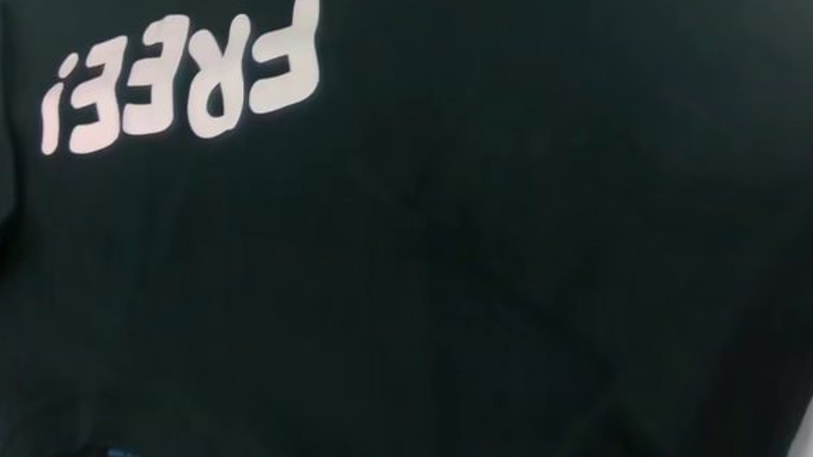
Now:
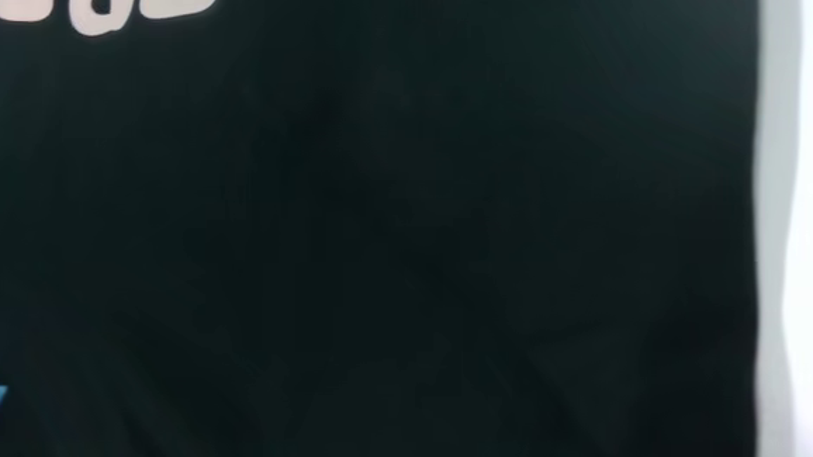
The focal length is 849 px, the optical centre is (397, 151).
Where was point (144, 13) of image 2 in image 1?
[253, 109]
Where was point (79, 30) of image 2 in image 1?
[198, 134]
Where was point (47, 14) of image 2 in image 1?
[169, 124]
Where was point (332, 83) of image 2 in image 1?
[435, 149]
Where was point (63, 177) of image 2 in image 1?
[196, 274]
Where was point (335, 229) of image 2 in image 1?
[455, 294]
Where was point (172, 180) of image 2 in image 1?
[294, 264]
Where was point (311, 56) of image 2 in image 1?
[412, 126]
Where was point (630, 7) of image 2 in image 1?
[727, 28]
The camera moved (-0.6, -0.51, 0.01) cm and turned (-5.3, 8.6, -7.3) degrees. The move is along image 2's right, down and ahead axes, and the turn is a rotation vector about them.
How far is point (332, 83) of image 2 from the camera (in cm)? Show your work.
In image 1: (435, 149)
Lens distortion: small
Corrected for the turn = (435, 149) rotated by (5.3, -8.6, 7.3) degrees = (312, 67)
Disparity in x = 312 - 332 = -20 px
Pixels from centre = 312 - 397 = -85 px
Depth = (focal length × move right - pixels from centre × move ahead) / disparity = (849 × (-0.6) - (-85) × 0.01) / (-20) = (-509.4 - (-0.85)) / (-20) = -508.55 / (-20) = 25.4 cm
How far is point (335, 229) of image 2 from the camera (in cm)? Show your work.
In image 1: (455, 294)
Lens distortion: small
Corrected for the turn = (455, 294) rotated by (5.3, -8.6, 7.3) degrees = (314, 213)
Disparity in x = 314 - 335 = -21 px
Pixels from centre = 314 - 397 = -83 px
Depth = (focal length × move right - pixels from centre × move ahead) / disparity = (849 × (-0.6) - (-83) × 0.01) / (-21) = (-509.4 - (-0.83)) / (-21) = -508.57 / (-21) = 24.2 cm
